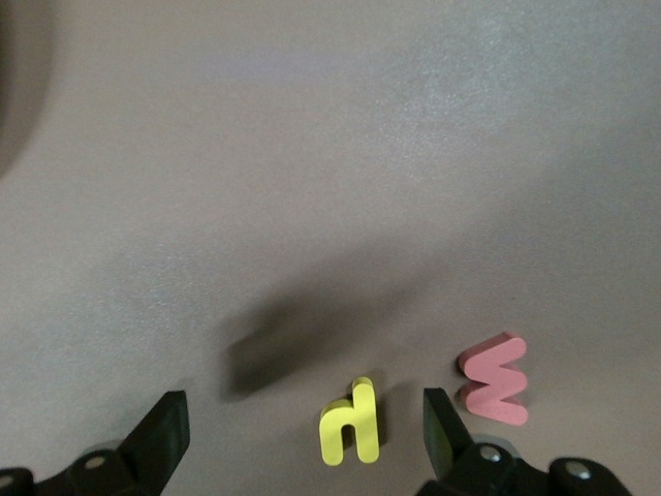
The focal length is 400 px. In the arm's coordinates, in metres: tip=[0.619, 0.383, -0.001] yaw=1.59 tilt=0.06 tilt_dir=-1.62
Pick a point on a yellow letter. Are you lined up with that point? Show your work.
Yellow letter: at (358, 413)
Where the gripper would land: (306, 394)
Gap right in the picture ≈ 0.022 m
Gap up in the picture ≈ -0.005 m
Picture right, in the arm's axes = (cos(yaw), sin(yaw)) = (cos(1.59), sin(1.59)) = (-0.019, 1.000)
Picture up, in the arm's axes = (-sin(yaw), cos(yaw)) = (-1.000, -0.019)
Move = gap right × picture right + gap up × picture up = 0.022 × (-0.019, 1.000) + (-0.005) × (-1.000, -0.019) = (0.005, 0.022) m
Goal = tip + move = (0.619, 0.383) + (0.005, 0.022) = (0.624, 0.405) m
Distance to move = √(0.005² + 0.022²) = 0.023 m
Lined up (within 0.02 m)? 0.023 ≥ 0.02, so no
